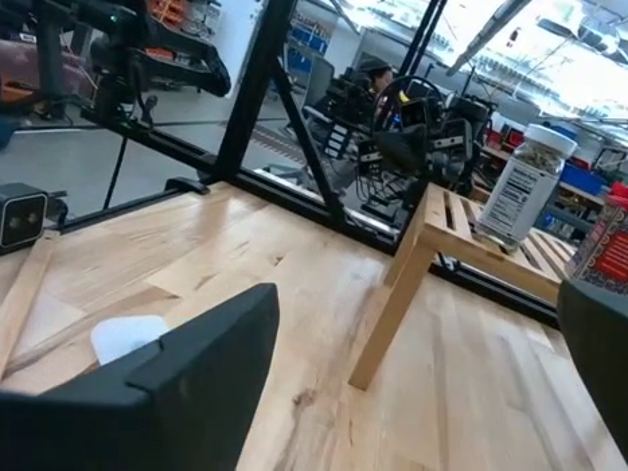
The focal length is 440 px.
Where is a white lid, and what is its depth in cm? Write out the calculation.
Location: (539, 133)
Edge pixels: (525, 128), (573, 150)
Apparent size = sqrt((573 - 525)**2 + (150 - 128)**2) = 53 px
Actual size ~ 4.4 cm
Distance from the camera = focal length * actual size / apparent size = 440 * 4.4 / 53 = 36.5 cm
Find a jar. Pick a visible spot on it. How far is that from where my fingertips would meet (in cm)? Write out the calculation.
Where the fingertips would meet: at (418, 303), depth ~ 10.9 cm
Jar: at (527, 182), depth ~ 38.1 cm
Forward = object depth - fingertip depth = 38.1 - 10.9 = 27.2 cm
Right of the fingertips ~ 12.1 cm
Down from the fingertips ~ -5.9 cm
Distance = sqrt(forward**2 + right**2 + down**2) = sqrt(27.2**2 + 12.1**2 + (-5.9)**2) = 30.3 cm
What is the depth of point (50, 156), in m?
2.41
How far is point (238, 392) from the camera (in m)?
0.09
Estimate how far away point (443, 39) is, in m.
4.86
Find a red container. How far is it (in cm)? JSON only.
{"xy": [605, 264], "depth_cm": 37.6}
